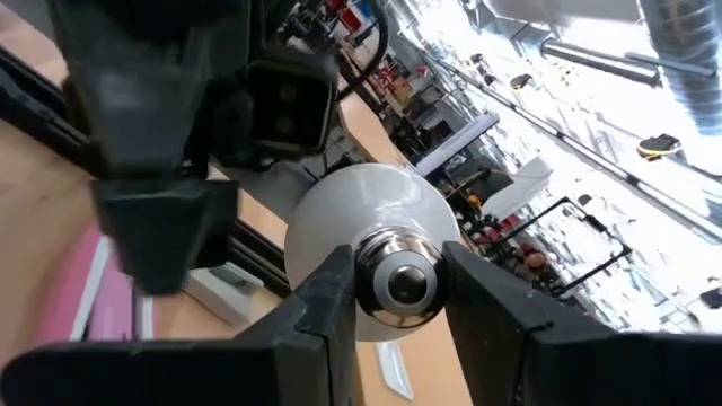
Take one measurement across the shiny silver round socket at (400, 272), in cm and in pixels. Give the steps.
Actual size: about 2.7 cm
Opposite edges: (400, 227), (400, 327)
Size in the image = 327 - 227 = 100 px
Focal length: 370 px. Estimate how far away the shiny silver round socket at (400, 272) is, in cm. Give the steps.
Distance from the camera = focal length * actual size / size in the image = 370 * 2.7 / 100 = 10.0 cm
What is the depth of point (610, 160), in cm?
391.9
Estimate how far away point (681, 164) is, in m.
3.198
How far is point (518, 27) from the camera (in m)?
4.307
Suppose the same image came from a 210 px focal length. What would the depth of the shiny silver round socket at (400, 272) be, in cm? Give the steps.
Distance from the camera = focal length * actual size / size in the image = 210 * 2.7 / 100 = 5.7 cm
